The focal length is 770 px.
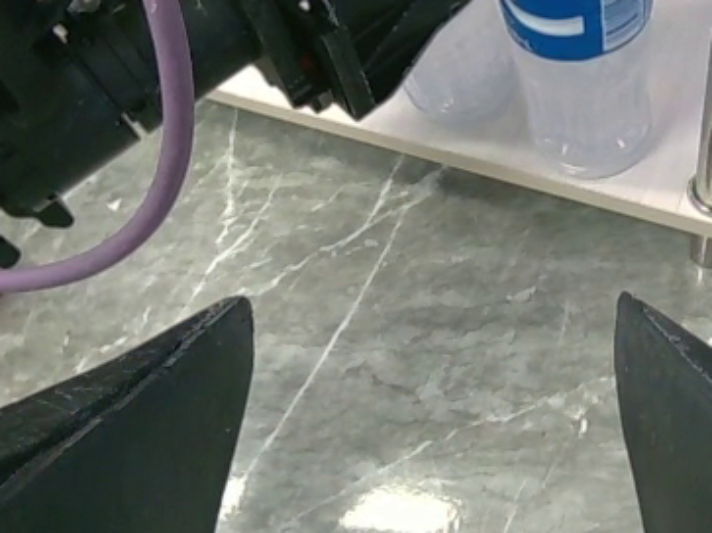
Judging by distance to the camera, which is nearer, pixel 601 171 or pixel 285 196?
pixel 601 171

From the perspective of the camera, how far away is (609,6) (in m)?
0.29

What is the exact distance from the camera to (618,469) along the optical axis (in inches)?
15.24

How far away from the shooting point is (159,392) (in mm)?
109

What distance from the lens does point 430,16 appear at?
0.33 meters

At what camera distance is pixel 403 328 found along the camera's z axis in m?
0.46

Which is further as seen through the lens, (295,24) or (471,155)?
(471,155)

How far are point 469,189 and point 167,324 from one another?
212 millimetres

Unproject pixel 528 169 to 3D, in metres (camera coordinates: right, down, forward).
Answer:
(0.093, -0.052, 0.408)

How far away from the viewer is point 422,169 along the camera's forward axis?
509 mm

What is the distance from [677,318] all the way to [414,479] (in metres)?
0.17

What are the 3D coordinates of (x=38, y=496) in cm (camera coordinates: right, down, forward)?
(-3.1, 2.2, 8.1)

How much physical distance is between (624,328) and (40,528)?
0.10 metres

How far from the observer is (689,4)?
0.42m

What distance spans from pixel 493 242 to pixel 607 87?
15.4 cm

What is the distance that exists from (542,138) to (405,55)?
0.330 feet

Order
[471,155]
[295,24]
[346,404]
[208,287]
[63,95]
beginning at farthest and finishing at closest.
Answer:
1. [208,287]
2. [346,404]
3. [471,155]
4. [295,24]
5. [63,95]

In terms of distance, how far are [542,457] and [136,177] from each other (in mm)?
357

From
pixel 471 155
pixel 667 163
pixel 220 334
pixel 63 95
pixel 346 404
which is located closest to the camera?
pixel 220 334

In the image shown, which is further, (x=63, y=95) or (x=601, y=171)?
(x=601, y=171)

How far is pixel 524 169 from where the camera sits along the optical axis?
1.343ft

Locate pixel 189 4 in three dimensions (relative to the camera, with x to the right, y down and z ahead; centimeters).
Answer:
(-5.9, -9.4, 27.9)

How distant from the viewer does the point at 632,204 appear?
38.2 cm
